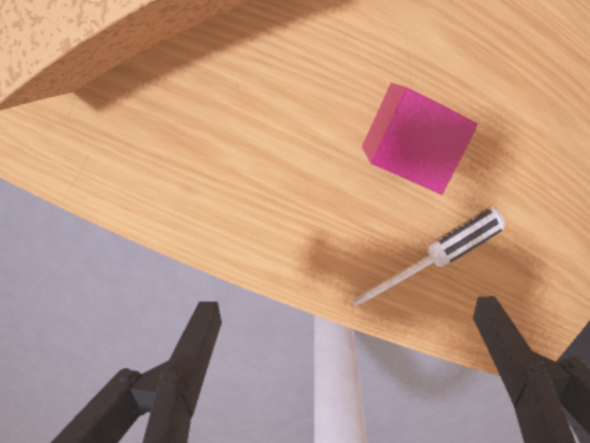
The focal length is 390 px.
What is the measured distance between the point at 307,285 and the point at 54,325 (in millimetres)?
1342

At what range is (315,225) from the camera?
27.3 centimetres

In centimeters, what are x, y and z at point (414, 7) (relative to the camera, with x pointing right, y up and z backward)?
(7.2, 13.4, -21.1)

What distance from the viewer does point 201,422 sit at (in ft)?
4.536

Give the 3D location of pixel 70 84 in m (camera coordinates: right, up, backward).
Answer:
(-0.143, 0.087, -0.211)

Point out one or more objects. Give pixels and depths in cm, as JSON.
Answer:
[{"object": "screwdriver", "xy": [447, 247], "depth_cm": 25.6}, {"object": "block", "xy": [417, 138], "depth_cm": 19.9}]

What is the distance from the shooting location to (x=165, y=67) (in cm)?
23.4

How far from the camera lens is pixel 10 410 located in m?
1.516

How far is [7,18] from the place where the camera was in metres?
0.139

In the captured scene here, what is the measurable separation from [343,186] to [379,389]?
47.25 inches

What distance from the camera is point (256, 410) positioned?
1.330 meters

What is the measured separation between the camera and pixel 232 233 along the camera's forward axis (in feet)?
0.913

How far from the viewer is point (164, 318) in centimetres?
117.7
